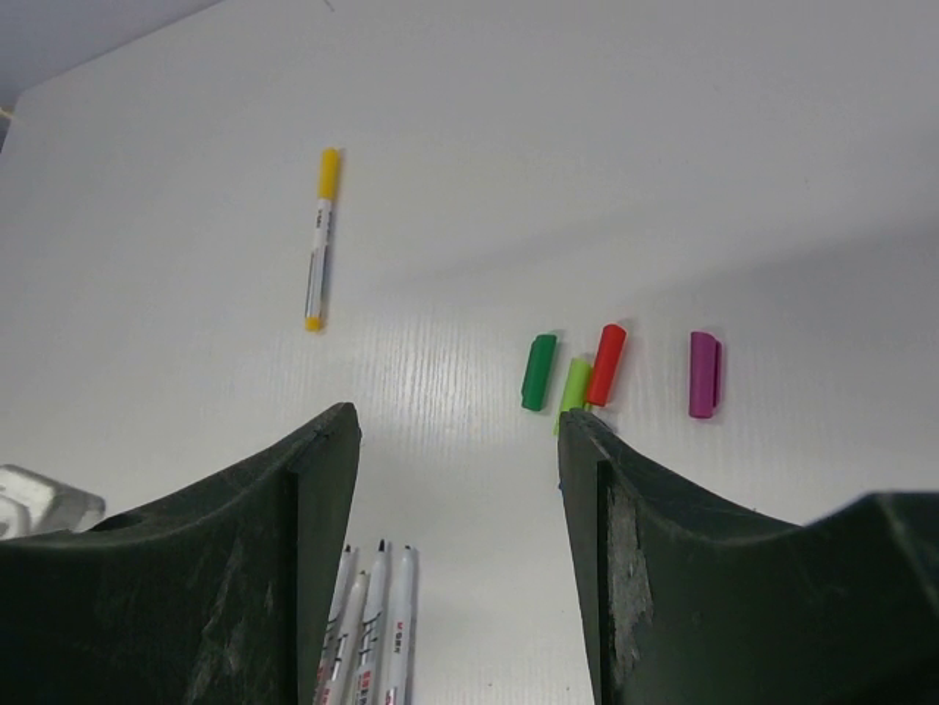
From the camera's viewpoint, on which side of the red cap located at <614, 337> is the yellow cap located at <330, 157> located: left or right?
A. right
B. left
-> B. left
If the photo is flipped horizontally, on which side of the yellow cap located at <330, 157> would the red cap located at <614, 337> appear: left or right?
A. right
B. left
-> B. left
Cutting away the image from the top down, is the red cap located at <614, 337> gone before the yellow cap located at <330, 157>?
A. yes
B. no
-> B. no
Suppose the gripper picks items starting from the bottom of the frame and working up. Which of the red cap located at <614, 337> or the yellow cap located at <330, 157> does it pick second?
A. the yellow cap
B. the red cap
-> A. the yellow cap
